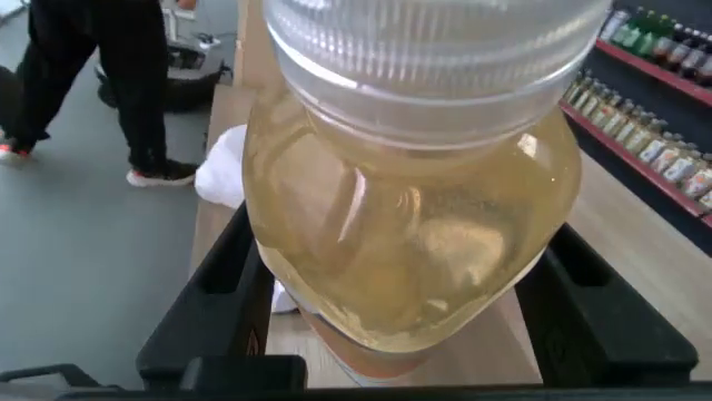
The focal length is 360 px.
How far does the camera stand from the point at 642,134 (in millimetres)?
1032

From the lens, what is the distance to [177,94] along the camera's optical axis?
197.8cm

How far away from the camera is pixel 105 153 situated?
1.63 meters

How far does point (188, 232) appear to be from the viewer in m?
1.44

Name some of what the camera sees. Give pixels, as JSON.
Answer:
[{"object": "bottle", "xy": [412, 223]}]

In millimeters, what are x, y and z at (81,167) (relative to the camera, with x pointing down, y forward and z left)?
(-134, 1528, 1153)

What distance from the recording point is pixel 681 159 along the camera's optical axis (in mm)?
917

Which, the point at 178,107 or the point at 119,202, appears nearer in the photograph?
the point at 119,202

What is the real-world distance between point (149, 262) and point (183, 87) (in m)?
1.10

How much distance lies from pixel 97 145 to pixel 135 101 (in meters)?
0.59

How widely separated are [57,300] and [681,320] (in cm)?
144.6

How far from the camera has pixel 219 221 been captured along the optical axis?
0.56 m

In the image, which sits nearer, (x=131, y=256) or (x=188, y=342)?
(x=188, y=342)

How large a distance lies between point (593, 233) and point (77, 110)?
2.20 m

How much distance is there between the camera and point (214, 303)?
0.258 feet

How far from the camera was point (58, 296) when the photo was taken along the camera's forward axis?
1115mm

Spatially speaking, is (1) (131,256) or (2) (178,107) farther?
(2) (178,107)

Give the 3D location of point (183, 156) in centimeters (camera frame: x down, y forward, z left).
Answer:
(-21.0, 178.1, 84.0)
